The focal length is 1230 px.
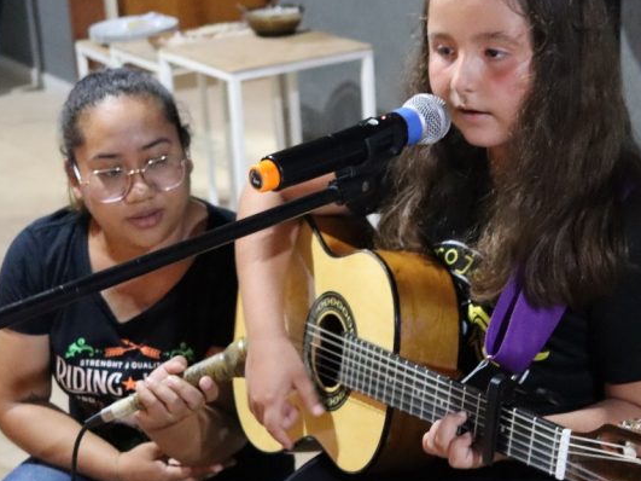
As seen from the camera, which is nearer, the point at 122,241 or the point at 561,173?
the point at 561,173

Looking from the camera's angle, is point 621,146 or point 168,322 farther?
point 168,322

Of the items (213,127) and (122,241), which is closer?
(122,241)

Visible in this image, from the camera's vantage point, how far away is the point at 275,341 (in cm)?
154

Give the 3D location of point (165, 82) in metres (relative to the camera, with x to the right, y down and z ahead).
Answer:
(-0.44, -0.45, 3.50)

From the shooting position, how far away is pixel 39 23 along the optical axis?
5.63 m

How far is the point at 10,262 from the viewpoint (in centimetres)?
170

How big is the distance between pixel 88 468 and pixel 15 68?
14.8 feet

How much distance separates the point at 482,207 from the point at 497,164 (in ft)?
0.21

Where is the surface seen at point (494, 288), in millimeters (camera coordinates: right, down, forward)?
(194, 53, 1366)

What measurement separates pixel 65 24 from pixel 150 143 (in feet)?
12.9

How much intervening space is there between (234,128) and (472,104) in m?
1.99

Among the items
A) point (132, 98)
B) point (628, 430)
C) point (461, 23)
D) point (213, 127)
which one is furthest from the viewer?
point (213, 127)

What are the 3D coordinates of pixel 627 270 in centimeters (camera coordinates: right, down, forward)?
(32, 3, 128)

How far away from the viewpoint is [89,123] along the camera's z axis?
1645mm

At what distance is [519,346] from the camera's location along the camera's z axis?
1.33 metres

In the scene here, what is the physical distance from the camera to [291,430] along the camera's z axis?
156cm

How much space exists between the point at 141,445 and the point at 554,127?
0.74 metres

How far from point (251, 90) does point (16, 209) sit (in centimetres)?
154

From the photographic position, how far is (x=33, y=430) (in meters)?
1.72

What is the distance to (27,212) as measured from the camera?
4007 mm

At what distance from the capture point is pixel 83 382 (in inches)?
66.8

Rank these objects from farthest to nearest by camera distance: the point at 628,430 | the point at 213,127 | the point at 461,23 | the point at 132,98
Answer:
the point at 213,127 → the point at 132,98 → the point at 461,23 → the point at 628,430
